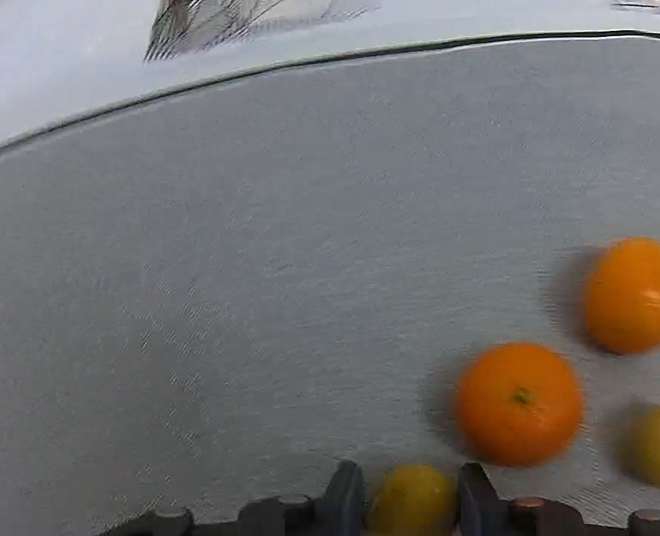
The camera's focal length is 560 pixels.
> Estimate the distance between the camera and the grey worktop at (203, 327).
0.193 m
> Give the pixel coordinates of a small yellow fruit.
(410, 507)
